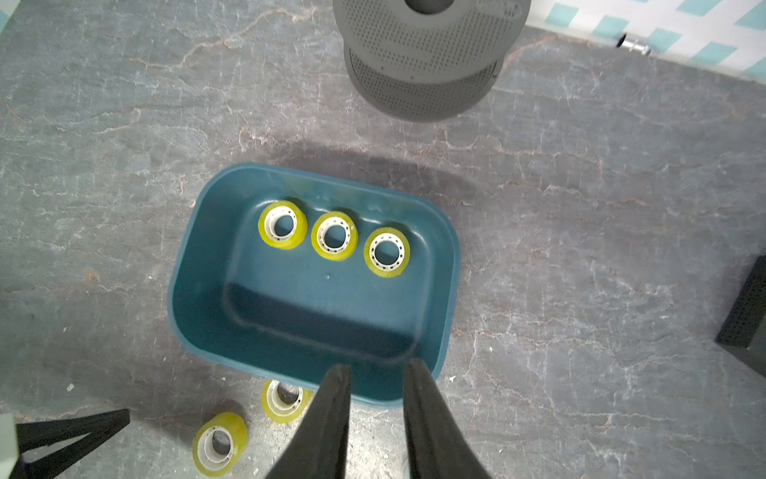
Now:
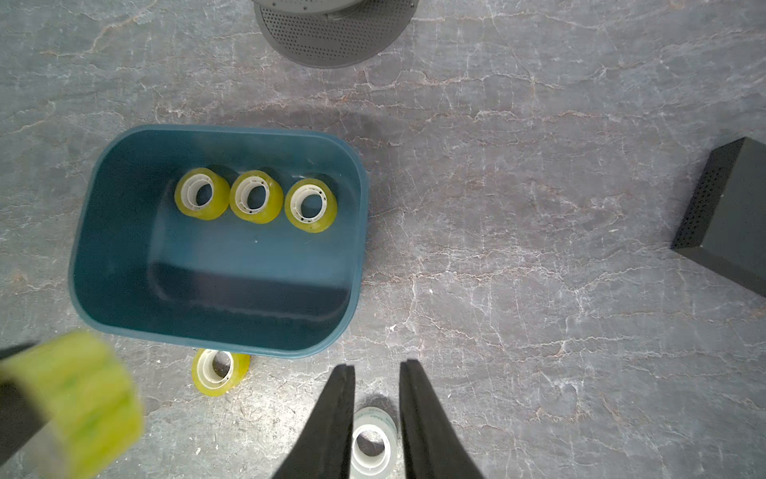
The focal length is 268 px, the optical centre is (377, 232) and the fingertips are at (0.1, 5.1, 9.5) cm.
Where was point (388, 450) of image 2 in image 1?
out of view
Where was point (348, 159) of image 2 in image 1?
[442, 226]
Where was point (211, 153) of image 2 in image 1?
[300, 191]
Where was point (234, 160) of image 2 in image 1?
[318, 199]
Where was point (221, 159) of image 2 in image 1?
[306, 196]
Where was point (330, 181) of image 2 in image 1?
[407, 232]
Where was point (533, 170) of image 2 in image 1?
[594, 249]
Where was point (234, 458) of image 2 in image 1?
out of view
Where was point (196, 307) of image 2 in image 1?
[266, 334]
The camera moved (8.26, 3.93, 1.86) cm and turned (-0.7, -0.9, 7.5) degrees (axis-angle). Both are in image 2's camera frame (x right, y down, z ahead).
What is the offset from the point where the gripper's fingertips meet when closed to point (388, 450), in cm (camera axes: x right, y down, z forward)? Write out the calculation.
In image 1: out of view, so can't triangulate
Depth by eye ~ 22.0 cm
Right of the camera ~ 0.9 cm
Down from the camera ~ 16.7 cm
Offset = (right, down, depth) - fingertips = (0.9, 16.7, 22.0) - (0.1, 5.1, 9.5) = (0.8, 11.6, 12.5) cm
Between the fingers? no
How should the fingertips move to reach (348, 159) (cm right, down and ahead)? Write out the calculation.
In image 1: (442, 226)
Lens distortion: small
With the camera's turn undone = (442, 226) rotated by (0.7, 0.9, -7.5) degrees = (445, 214)
Parallax in x = 445 - 348 = 97 px
Pixels from centre = 445 - 377 = 68 px
Depth = (focal length * move right - pixels from centre * move ahead) / parallax = (268 * 8.26 - 68 * 1.86) / 97 = (2213.68 - 126.48) / 97 = 2087.2 / 97 = 21.5 cm
Right of the camera ~ -2.3 cm
Down from the camera ~ -5.4 cm
Offset = (right, down, depth) - fingertips = (-2.3, -5.4, 21.5) - (0.1, 5.1, 9.5) = (-2.4, -10.5, 12.0) cm
Between the fingers? no
